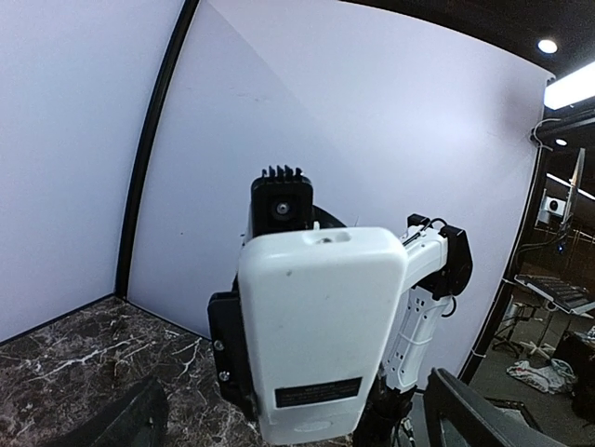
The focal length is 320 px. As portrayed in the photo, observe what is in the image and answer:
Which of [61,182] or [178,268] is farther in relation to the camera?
[178,268]

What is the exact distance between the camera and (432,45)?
647mm

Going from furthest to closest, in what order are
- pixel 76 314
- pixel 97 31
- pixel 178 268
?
pixel 178 268 > pixel 76 314 > pixel 97 31

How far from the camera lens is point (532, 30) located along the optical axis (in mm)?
1245

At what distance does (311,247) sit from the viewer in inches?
3.68

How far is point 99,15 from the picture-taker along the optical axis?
1.630ft

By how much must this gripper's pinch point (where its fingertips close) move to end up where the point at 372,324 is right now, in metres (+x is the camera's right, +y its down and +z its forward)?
(0.026, -0.019, 0.013)

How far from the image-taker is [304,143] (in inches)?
29.35

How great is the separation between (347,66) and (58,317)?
93.7 cm

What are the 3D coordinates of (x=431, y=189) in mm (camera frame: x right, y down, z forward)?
(331, -81, 690)

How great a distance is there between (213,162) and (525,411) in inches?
45.94

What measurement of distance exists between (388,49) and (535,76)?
40.8 centimetres

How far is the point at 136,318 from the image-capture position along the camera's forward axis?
0.75 m

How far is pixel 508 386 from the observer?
78.92 inches

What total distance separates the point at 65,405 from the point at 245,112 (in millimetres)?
753

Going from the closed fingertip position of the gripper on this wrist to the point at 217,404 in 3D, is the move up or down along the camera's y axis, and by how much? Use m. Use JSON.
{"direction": "down", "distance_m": 0.293}

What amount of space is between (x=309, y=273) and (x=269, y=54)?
78.8cm

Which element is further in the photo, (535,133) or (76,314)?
(76,314)

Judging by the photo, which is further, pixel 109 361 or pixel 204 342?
pixel 204 342

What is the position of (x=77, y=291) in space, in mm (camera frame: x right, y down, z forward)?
(-553, 173, 694)

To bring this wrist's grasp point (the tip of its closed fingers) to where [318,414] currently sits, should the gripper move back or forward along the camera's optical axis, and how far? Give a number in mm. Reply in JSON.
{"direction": "forward", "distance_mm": 41}

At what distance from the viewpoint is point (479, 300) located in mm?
682

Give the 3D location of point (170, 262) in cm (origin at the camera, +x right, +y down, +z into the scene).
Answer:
(-33.8, 10.6, 86.0)

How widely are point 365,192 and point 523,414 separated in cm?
81.7

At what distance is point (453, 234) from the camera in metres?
0.40

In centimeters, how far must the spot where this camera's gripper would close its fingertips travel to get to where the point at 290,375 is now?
2.2

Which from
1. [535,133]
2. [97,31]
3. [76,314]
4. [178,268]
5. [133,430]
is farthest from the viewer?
[178,268]
